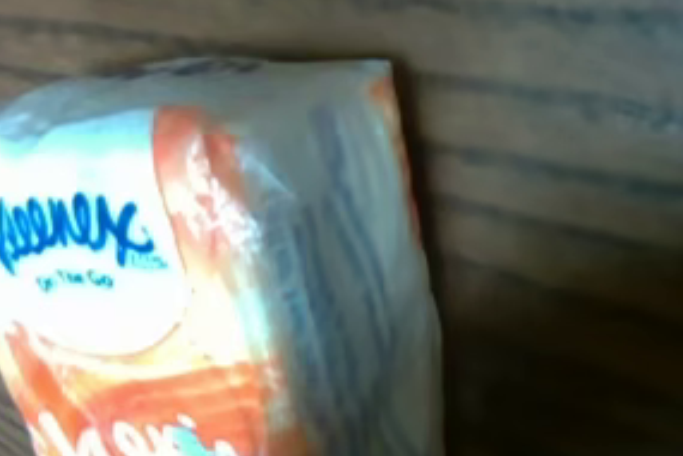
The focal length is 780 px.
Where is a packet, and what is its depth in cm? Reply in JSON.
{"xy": [161, 207], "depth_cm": 7.3}
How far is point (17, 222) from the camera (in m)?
0.08
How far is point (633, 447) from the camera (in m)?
0.09
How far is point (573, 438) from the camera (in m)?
0.09
